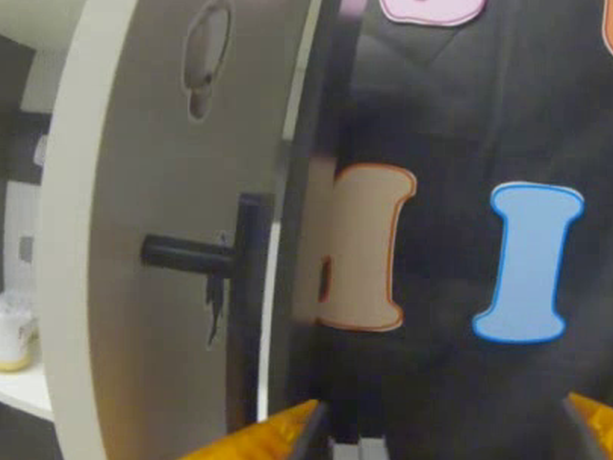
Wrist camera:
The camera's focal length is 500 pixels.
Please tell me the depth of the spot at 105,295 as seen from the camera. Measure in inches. 5
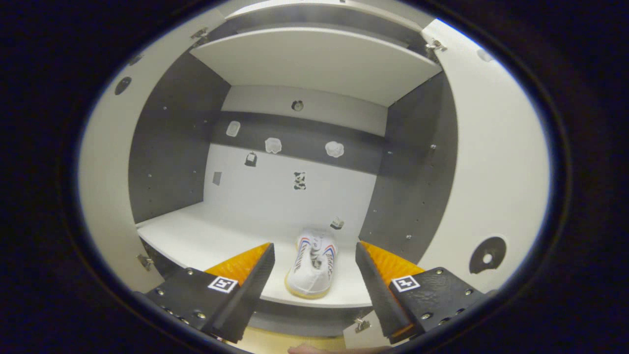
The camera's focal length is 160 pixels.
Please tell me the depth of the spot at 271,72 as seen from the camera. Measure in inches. 12
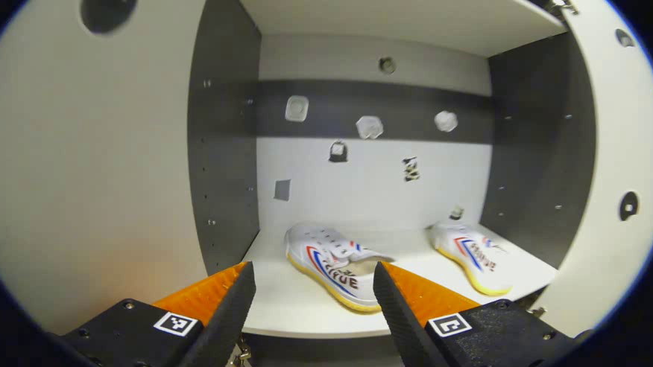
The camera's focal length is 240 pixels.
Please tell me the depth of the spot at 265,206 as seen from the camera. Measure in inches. 18
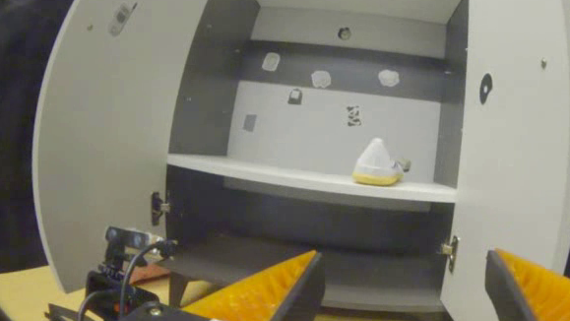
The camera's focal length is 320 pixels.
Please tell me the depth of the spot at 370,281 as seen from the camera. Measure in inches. 19
